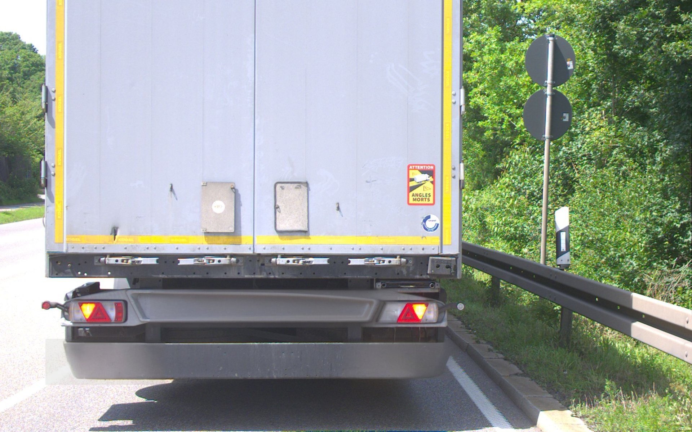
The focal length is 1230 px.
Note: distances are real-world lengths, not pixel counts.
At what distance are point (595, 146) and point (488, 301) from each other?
6.24 meters

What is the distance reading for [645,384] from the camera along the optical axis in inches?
362

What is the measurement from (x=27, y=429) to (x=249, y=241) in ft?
6.04

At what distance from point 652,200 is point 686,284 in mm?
1143

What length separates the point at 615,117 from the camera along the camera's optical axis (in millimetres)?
20750

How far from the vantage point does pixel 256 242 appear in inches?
294

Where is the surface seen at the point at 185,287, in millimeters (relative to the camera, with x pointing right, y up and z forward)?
(-1172, -560, 9123)

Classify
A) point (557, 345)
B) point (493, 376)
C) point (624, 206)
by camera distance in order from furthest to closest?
point (624, 206)
point (557, 345)
point (493, 376)

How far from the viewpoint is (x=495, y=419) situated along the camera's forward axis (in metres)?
8.33

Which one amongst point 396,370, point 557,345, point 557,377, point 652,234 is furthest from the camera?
point 652,234

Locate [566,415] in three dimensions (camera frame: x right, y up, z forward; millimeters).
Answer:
(1435, -1304, 7939)

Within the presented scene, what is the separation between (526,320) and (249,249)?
6.28m

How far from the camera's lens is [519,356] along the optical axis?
1050cm

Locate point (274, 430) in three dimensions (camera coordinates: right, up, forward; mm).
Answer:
(-443, -1388, 7862)

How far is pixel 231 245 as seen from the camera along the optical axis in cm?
744

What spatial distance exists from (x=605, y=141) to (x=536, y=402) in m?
11.4

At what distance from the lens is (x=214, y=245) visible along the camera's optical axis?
7434 mm

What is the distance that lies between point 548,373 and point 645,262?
266 inches

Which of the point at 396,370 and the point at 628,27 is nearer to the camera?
the point at 396,370

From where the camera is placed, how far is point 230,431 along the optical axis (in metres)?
7.82

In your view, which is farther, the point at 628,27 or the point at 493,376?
the point at 628,27

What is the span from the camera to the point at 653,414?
282 inches
